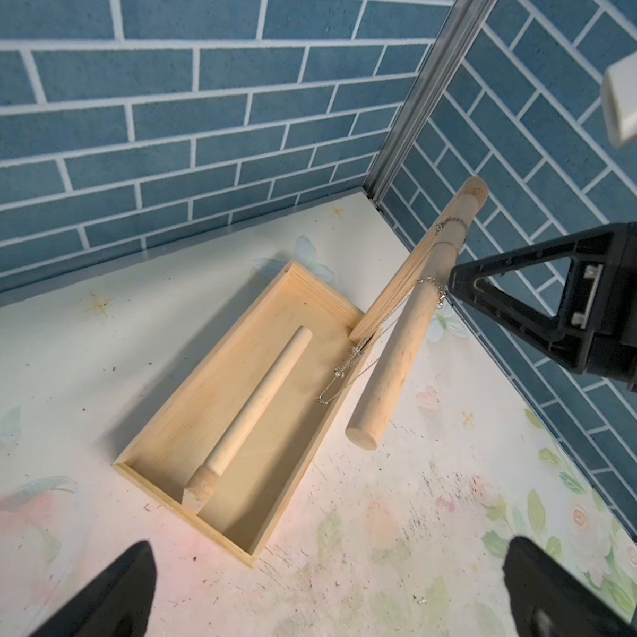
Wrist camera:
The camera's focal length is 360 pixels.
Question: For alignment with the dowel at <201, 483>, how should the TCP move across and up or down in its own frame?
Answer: Left 8.2cm, then down 9.0cm.

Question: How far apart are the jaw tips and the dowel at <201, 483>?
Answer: 16.0cm.

